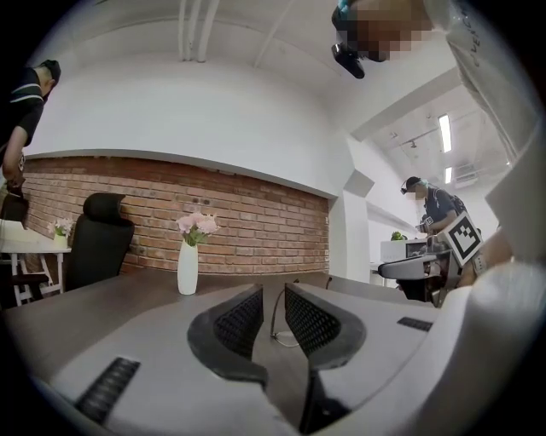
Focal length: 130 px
Out of the point at (x=307, y=231) and the point at (x=252, y=267), closest to the camera is the point at (x=252, y=267).
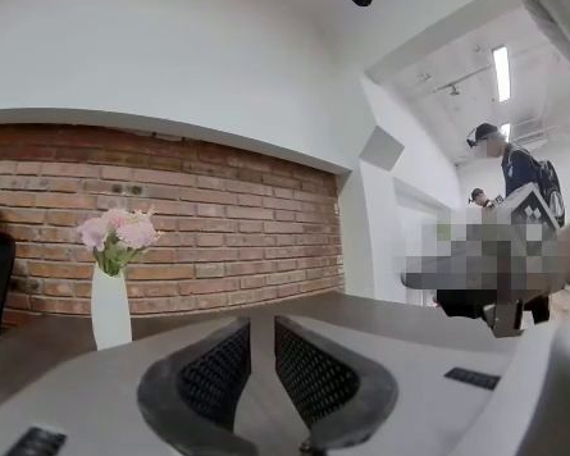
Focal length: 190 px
Out of the point at (x=392, y=252) and the point at (x=144, y=205), closest to the camera is the point at (x=144, y=205).
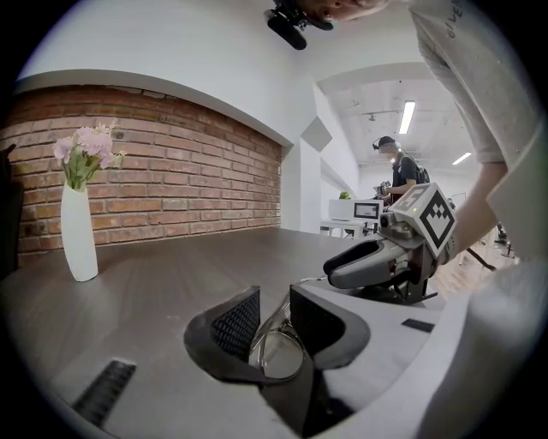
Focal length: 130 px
Out of the point at (x=257, y=146) and the brick wall @ (x=171, y=163), closest to the camera is the brick wall @ (x=171, y=163).
